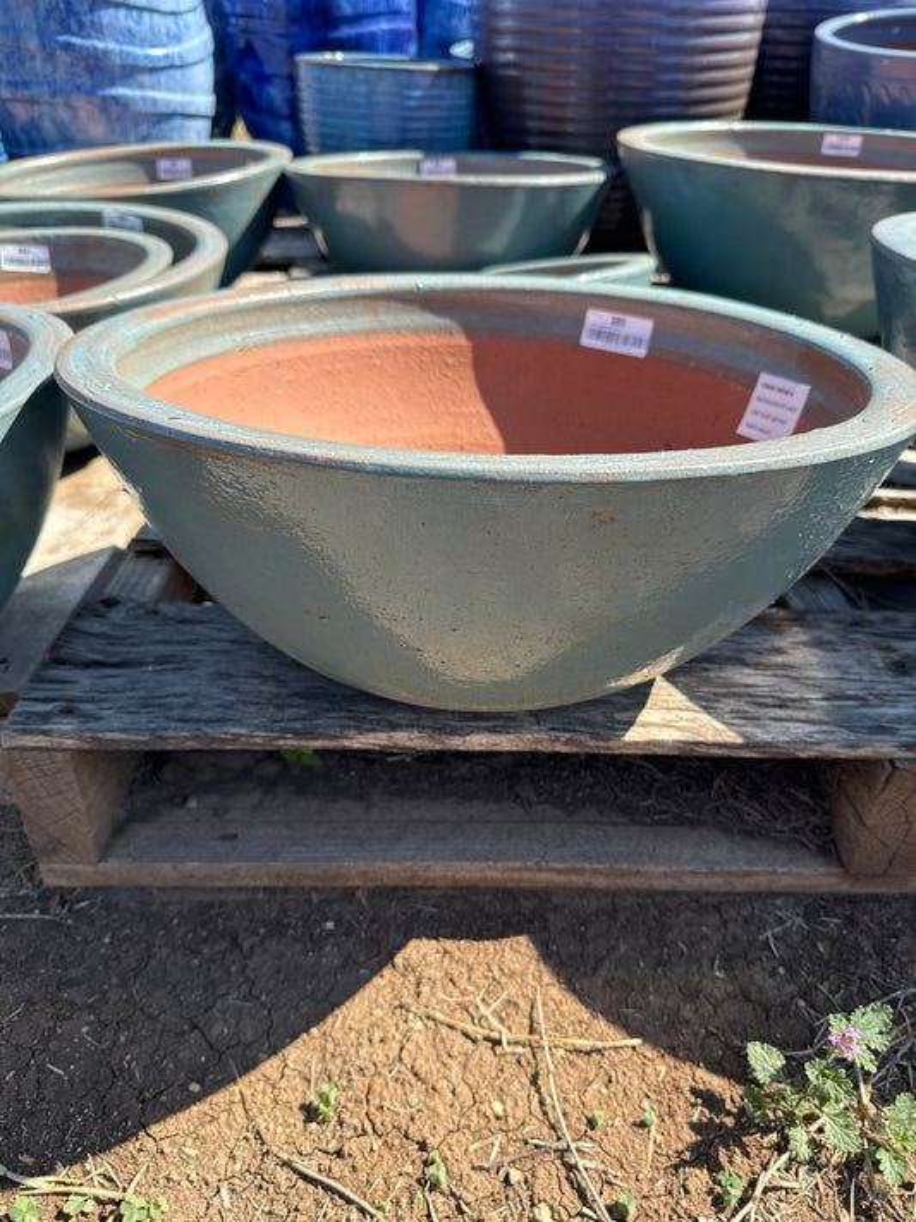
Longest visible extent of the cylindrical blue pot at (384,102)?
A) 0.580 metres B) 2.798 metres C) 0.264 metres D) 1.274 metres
C
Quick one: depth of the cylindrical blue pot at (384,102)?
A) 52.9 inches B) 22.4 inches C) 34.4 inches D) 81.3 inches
D
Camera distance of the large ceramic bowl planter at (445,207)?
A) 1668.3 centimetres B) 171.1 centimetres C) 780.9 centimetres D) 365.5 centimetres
B
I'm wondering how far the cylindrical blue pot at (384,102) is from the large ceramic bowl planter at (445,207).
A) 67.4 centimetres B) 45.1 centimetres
B
